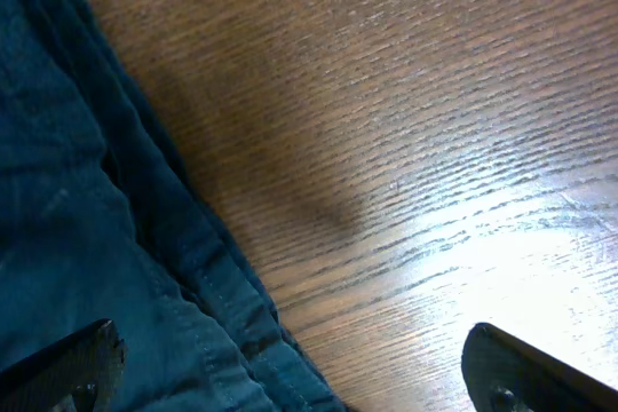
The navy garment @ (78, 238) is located 75 mm from the end effector's fingertips.
